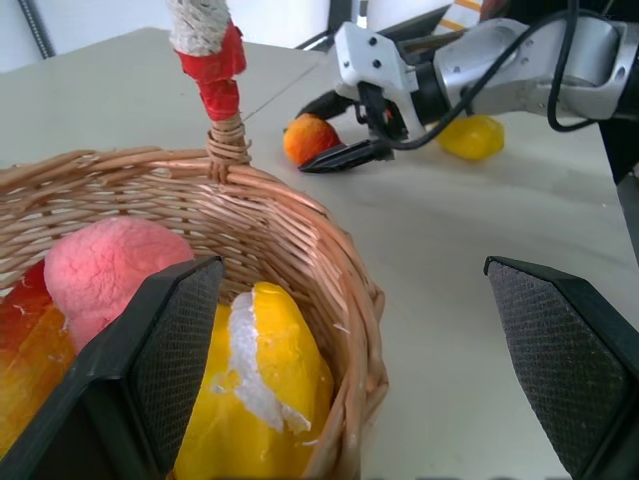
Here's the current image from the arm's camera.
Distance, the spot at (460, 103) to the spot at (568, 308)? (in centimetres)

Approximately 25.6cm.

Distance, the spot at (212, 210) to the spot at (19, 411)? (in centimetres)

Approximately 12.0cm.

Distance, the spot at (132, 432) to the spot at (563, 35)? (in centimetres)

Approximately 32.3cm.

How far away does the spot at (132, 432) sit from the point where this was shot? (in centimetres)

Approximately 6.2cm.

